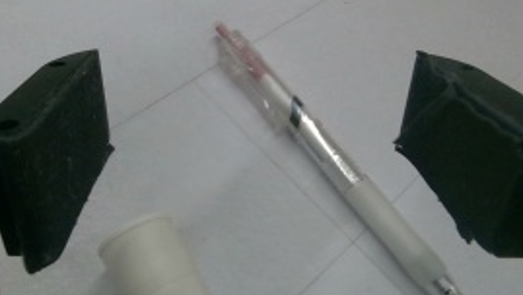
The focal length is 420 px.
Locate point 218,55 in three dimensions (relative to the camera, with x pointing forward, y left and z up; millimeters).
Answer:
(187, 20, 42)

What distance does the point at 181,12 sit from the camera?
198mm

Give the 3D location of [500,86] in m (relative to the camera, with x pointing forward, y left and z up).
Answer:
(0.090, -0.049, 0.013)

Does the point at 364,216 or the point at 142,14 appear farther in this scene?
the point at 142,14

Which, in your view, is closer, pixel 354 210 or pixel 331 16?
pixel 354 210

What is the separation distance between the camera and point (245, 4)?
0.206 m

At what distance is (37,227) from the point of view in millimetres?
75

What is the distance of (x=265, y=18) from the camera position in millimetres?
203

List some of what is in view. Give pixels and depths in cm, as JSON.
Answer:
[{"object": "white tube", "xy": [162, 283], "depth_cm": 11.8}]

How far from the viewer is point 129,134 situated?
16.1cm

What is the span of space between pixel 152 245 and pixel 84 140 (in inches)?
1.66

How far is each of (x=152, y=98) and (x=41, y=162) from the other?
0.329 ft

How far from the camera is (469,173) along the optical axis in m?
0.088

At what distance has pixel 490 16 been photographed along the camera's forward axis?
0.224 m

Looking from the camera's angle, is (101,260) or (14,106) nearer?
(14,106)

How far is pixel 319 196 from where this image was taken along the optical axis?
0.160 metres

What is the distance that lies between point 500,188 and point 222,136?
10.5cm

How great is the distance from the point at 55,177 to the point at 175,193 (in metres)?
0.074
